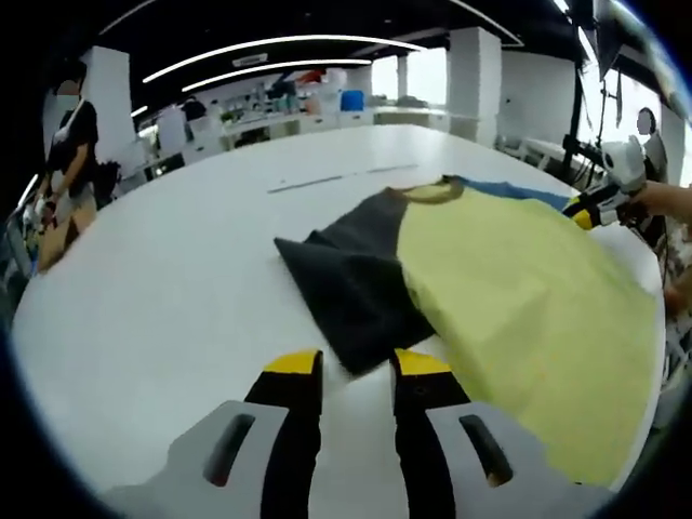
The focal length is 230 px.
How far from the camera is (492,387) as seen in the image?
0.100 m

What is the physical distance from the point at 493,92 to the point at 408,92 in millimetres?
2414

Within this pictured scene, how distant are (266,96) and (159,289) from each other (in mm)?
6581

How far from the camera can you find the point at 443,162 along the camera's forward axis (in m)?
0.453

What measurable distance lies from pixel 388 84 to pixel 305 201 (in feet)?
21.222

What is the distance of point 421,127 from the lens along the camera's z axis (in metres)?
0.928

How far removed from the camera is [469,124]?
3.110 m

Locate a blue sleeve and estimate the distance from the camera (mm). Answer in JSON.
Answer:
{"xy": [519, 191], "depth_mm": 325}

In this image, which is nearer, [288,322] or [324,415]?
[324,415]

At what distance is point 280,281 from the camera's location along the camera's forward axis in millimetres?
187

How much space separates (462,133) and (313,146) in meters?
3.844

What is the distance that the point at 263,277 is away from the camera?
191mm

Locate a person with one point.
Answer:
[70,162]

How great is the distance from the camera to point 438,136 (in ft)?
2.424

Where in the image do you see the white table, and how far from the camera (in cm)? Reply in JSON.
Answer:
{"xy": [184, 281], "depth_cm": 18.7}

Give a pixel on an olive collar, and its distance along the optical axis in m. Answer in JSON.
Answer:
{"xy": [433, 193], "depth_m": 0.307}

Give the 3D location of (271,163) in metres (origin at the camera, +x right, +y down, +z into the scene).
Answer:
(-0.198, -0.216, 0.488)

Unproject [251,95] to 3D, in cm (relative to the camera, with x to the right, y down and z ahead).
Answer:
(-279.5, -427.3, 459.5)

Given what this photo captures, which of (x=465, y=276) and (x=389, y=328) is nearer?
(x=389, y=328)

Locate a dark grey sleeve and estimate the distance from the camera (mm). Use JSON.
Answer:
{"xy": [351, 281], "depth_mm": 155}

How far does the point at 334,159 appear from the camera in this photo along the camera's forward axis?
475 mm

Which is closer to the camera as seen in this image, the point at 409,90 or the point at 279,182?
the point at 279,182
